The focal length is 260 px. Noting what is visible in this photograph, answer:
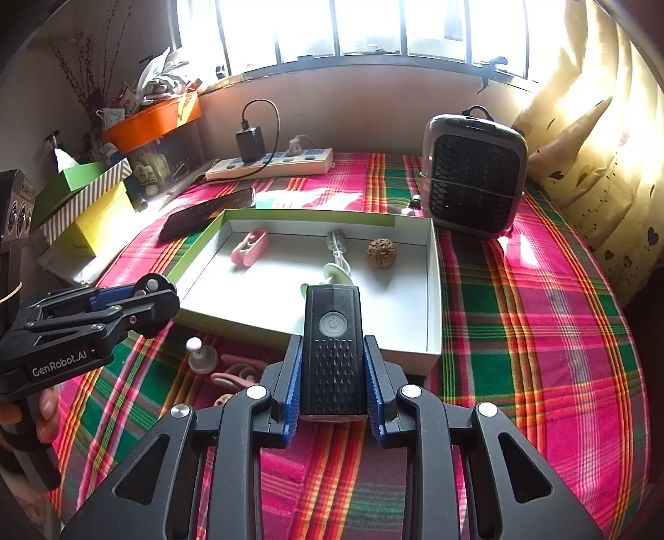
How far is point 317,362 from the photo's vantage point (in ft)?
0.337

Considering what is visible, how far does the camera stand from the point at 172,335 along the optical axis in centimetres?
21.0

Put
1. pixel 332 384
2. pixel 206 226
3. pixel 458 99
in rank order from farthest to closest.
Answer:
pixel 458 99 > pixel 206 226 > pixel 332 384

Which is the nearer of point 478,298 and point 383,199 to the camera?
point 478,298

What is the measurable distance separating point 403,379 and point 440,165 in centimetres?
22.6

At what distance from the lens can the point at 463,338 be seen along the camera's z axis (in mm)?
182

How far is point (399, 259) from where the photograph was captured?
246 millimetres

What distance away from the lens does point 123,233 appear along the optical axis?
387 mm

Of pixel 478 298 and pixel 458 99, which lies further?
pixel 458 99

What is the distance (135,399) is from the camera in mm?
161

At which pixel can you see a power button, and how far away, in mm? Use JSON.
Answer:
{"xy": [333, 325], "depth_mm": 114}

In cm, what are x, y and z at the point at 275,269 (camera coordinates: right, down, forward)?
(-5.5, -0.9, 25.4)

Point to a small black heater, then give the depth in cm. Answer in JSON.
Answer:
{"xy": [472, 174], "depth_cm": 21.5}

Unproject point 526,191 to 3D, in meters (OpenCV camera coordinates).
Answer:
(0.369, -0.163, 0.355)

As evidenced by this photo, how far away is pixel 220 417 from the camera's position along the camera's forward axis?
6.9 cm

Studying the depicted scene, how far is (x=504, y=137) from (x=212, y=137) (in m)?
0.681

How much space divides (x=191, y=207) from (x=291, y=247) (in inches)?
8.94

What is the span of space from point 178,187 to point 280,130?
280 millimetres

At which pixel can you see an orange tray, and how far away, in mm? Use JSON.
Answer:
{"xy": [153, 119], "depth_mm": 368}

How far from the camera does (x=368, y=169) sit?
41.9cm
